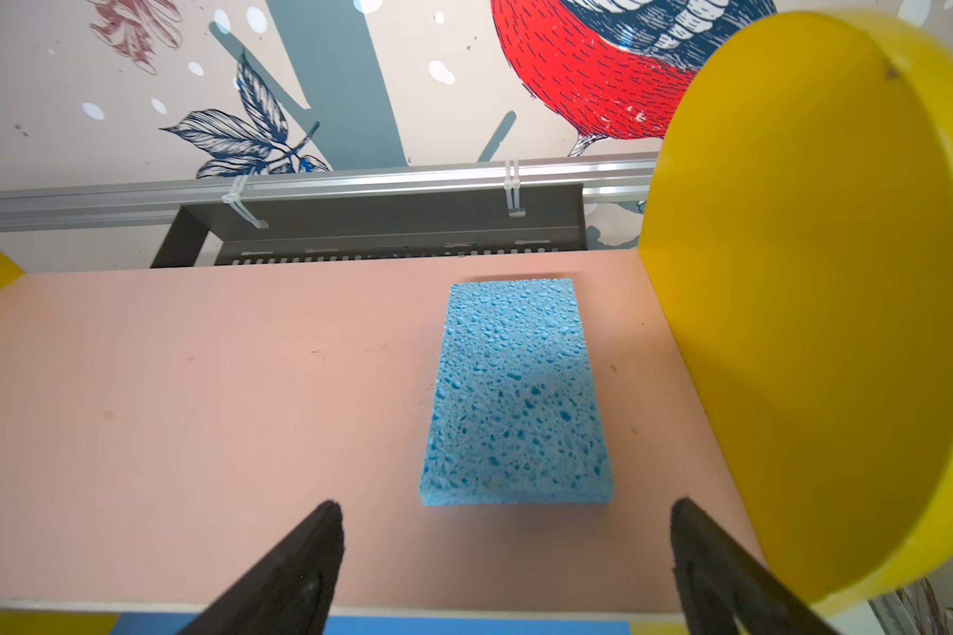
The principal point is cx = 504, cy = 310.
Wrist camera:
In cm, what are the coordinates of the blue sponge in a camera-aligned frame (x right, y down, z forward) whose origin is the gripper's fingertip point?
[0.5, 0.1, 5.1]
